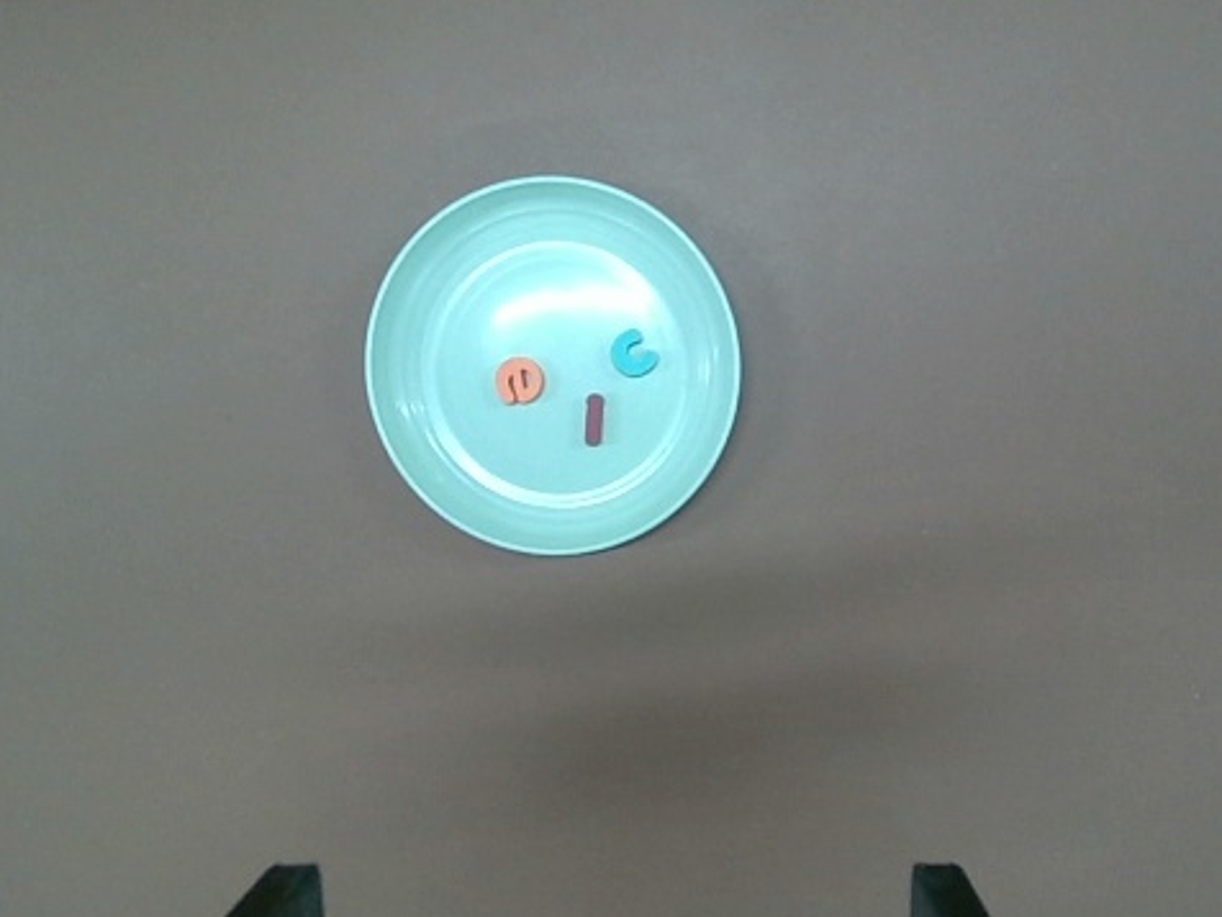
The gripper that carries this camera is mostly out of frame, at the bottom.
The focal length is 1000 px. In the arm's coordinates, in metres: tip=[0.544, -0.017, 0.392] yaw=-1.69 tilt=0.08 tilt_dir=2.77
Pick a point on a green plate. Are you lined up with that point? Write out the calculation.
Green plate: pixel (553, 332)
Where the gripper would land: (678, 510)
Gap right in the picture ≈ -0.066 m
Gap up in the picture ≈ 0.096 m
Picture right, in the arm's axes = (cos(yaw), sin(yaw)) = (cos(-1.69), sin(-1.69)) = (-0.119, -0.993)
Picture up, in the arm's axes = (-sin(yaw), cos(yaw)) = (0.993, -0.119)
Move = gap right * picture right + gap up * picture up = -0.066 * (-0.119, -0.993) + 0.096 * (0.993, -0.119) = (0.103, 0.054) m
New position = tip + move = (0.544, -0.017) + (0.103, 0.054) = (0.647, 0.037) m
Distance to move = sqrt(0.103^2 + 0.054^2) = 0.116 m
Lined up (within 0.02 m)? 0.116 >= 0.02, so no
